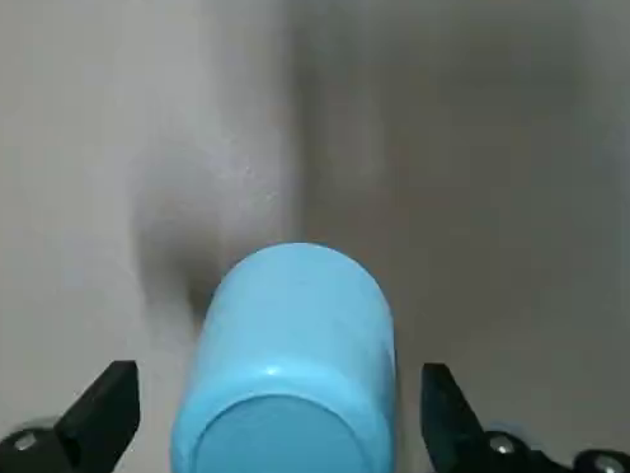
<question>Would you say the light blue cup located at (287, 341) is less than 4 in from the gripper's fingertips? Format: JSON</question>
<answer>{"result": true}</answer>
